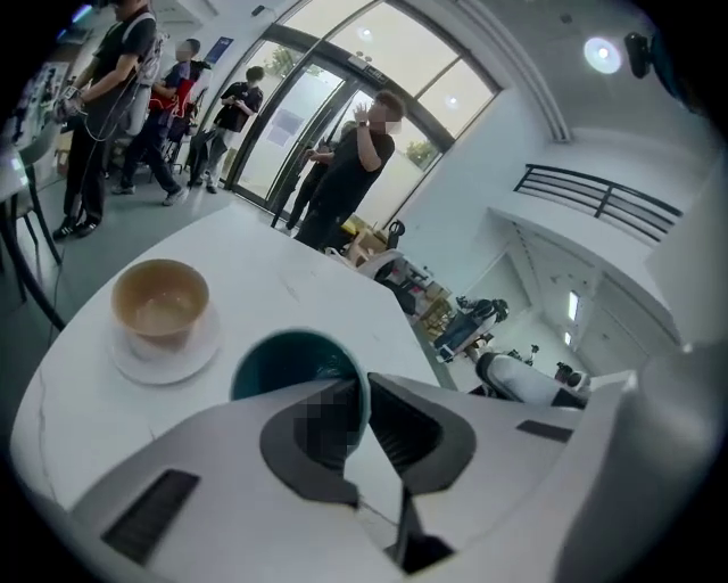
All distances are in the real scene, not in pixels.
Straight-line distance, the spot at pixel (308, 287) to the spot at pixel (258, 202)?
About 2.79 m.
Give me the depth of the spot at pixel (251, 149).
About 1.87 m.
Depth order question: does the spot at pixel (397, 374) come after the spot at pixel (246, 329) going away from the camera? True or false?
True.
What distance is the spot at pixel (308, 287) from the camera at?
About 0.40 m.
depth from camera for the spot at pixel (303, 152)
About 2.01 m.
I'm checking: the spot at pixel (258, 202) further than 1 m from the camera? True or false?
True.
